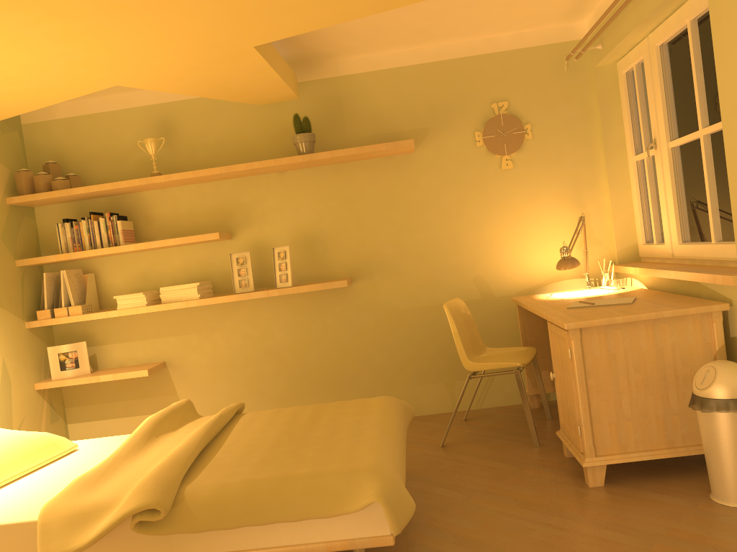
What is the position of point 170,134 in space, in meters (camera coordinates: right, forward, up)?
(-1.33, 4.27, 0.95)

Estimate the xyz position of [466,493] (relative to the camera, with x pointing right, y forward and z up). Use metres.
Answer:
(0.44, 2.85, -0.97)

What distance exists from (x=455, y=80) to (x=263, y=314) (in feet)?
6.54

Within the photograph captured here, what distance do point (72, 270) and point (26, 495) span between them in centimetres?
206

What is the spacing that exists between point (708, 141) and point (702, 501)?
1.64 meters

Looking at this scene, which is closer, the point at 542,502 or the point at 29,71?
the point at 542,502

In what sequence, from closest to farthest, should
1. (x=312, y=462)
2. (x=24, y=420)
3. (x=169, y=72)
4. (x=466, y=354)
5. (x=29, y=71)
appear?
(x=312, y=462) < (x=29, y=71) < (x=169, y=72) < (x=466, y=354) < (x=24, y=420)

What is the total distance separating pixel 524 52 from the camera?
4.11m

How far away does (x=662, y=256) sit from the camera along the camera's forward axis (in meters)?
3.67

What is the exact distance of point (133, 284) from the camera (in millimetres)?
4332

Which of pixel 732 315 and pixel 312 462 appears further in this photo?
pixel 732 315

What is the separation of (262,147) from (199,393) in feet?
5.62

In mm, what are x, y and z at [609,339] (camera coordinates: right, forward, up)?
(1027, 2724, -272)

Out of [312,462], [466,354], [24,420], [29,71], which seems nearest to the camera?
[312,462]

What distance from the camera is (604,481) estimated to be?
9.11ft

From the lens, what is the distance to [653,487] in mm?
2653

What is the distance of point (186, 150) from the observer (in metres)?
4.27

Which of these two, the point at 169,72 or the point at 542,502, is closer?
the point at 542,502

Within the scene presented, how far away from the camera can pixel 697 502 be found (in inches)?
97.2

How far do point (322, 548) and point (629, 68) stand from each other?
3.25 metres

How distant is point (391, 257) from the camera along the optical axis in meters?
4.22

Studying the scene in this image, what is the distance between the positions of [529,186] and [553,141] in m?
0.32

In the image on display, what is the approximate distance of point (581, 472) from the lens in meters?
2.92
